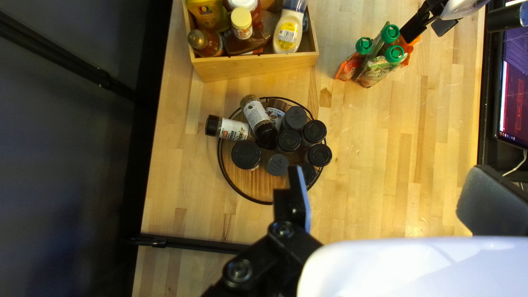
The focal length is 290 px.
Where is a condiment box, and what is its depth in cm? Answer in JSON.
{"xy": [217, 68], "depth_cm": 62.3}
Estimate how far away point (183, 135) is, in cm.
68.7
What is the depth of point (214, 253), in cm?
66.7
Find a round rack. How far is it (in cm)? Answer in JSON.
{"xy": [253, 183], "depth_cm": 66.3}
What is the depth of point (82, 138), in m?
0.665
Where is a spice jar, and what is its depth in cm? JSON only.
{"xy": [261, 124], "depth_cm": 57.1}
